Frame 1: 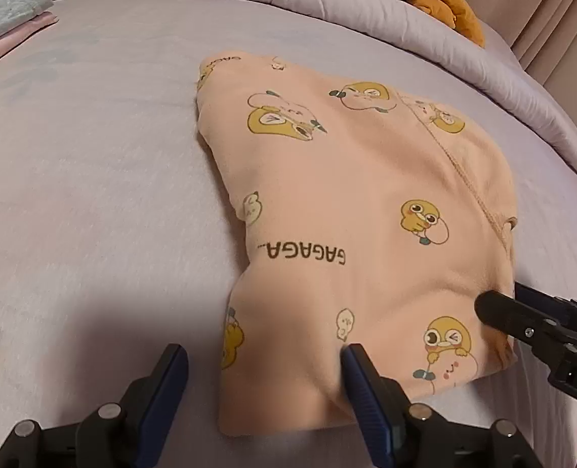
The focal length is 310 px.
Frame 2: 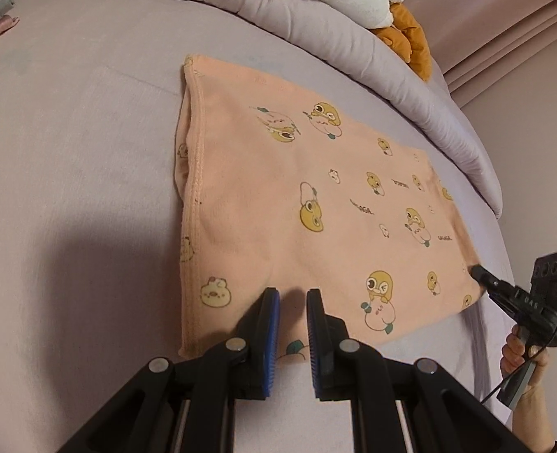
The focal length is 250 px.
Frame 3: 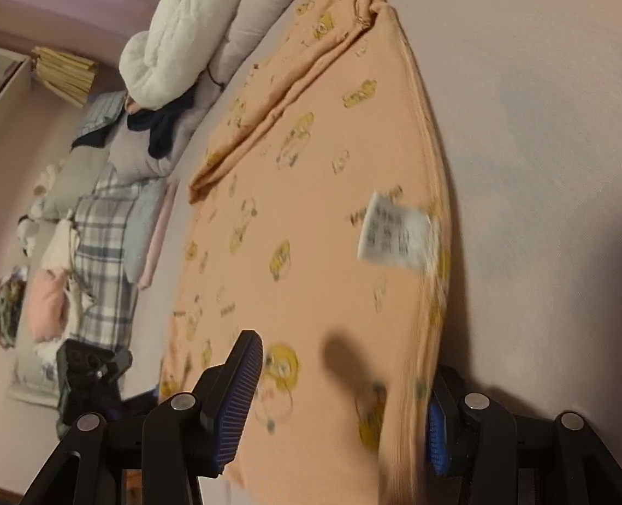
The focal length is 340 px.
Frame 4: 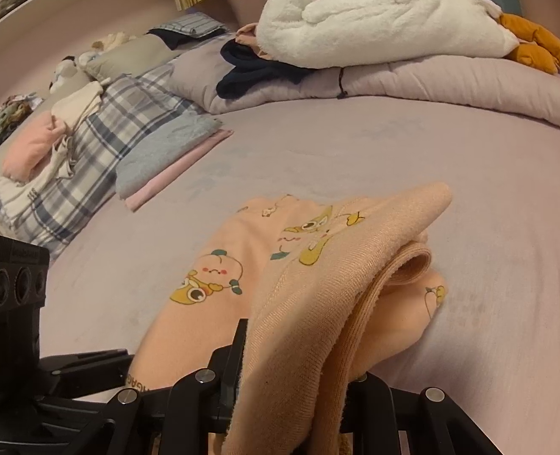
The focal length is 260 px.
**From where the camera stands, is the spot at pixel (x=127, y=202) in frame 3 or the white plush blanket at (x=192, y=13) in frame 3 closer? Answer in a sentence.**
Between the spot at pixel (x=127, y=202) in frame 3 and the white plush blanket at (x=192, y=13) in frame 3, the lens is nearest to the white plush blanket at (x=192, y=13) in frame 3.

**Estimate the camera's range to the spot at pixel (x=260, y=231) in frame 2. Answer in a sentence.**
The spot at pixel (x=260, y=231) in frame 2 is at a depth of 12.9cm.

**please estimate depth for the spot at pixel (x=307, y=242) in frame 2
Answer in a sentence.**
The spot at pixel (x=307, y=242) in frame 2 has a depth from the camera of 14.6cm.

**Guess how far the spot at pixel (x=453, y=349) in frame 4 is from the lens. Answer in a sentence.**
Relative to the camera, the spot at pixel (x=453, y=349) in frame 4 sits at a depth of 11.0cm.

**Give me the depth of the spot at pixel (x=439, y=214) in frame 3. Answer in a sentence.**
The camera's distance to the spot at pixel (x=439, y=214) in frame 3 comes out to 9.6cm.

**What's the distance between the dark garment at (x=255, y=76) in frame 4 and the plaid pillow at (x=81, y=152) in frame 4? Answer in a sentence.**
The Euclidean distance from the dark garment at (x=255, y=76) in frame 4 to the plaid pillow at (x=81, y=152) in frame 4 measures 45.5cm.

